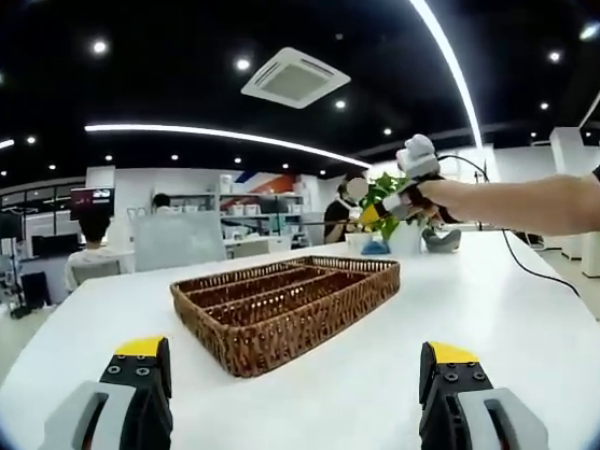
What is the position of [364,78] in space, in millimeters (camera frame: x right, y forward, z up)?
(775, 2234, 1763)

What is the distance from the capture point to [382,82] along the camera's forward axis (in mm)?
2291

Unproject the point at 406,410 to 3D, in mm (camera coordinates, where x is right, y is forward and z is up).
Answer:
(73, 103, -125)

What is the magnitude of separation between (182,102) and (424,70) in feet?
9.831

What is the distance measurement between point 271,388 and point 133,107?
3.309m

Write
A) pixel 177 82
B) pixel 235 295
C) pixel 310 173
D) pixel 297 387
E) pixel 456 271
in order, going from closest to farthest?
pixel 297 387 < pixel 235 295 < pixel 456 271 < pixel 177 82 < pixel 310 173

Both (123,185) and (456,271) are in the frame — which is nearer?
(456,271)

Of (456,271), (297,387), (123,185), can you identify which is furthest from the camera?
(123,185)

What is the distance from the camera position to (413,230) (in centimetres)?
76.2

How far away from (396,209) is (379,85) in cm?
279.2

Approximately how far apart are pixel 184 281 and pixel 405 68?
288.8 centimetres

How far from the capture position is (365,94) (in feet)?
8.414

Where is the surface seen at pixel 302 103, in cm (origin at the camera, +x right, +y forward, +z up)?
(2.8, 239.2, 141.5)

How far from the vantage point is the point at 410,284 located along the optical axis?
0.397 metres

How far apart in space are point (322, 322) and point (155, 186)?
4.255 m

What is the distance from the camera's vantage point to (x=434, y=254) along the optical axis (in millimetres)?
674

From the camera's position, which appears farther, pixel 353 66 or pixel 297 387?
pixel 353 66

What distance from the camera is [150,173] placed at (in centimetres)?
347.7

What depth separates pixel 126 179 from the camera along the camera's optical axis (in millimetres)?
3148

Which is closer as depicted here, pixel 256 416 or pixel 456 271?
pixel 256 416

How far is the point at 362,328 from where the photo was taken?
24.6cm

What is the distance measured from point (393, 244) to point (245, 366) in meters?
0.755

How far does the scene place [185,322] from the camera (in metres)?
0.265
